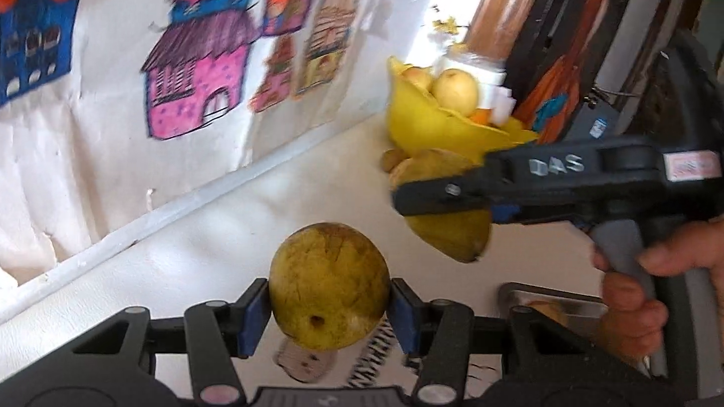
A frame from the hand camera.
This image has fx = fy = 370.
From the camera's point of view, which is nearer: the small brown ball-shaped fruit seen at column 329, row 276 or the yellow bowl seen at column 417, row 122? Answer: the small brown ball-shaped fruit
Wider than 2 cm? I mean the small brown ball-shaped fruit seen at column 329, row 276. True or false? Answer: true
